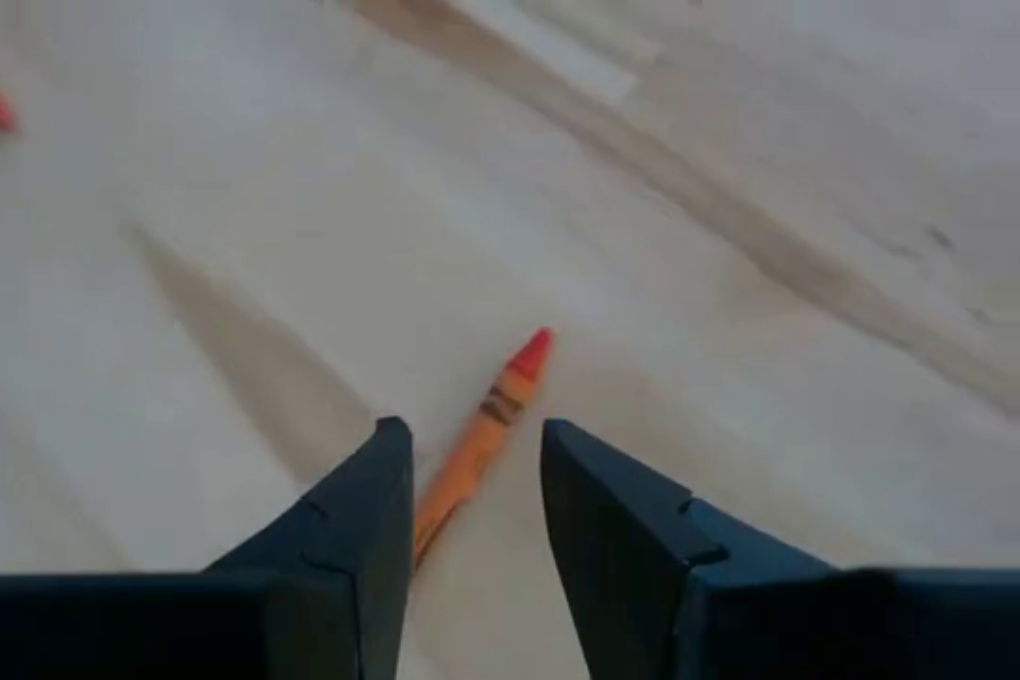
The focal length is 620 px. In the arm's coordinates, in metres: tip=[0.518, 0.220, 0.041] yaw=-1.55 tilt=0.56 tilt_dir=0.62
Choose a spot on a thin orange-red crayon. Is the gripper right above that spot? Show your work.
Thin orange-red crayon: at (514, 388)
Where the gripper would land: (526, 432)
Error right in the picture ≈ -0.002 m
Error up in the picture ≈ 0.010 m
Picture right, in the arm's axes = (cos(yaw), sin(yaw)) = (cos(-1.55), sin(-1.55)) = (0.021, -1.000)
Picture up, in the arm's axes = (-sin(yaw), cos(yaw)) = (1.000, 0.021)
Move = error right × picture right + error up × picture up = -0.002 × (0.021, -1.000) + 0.010 × (1.000, 0.021) = (0.010, 0.002) m
Target = tip + move = (0.518, 0.220) + (0.010, 0.002) = (0.528, 0.222) m
Distance to move = √(0.010² + 0.002²) = 0.010 m
Lined up (within 0.02 m)? 0.010 < 0.02, so yes
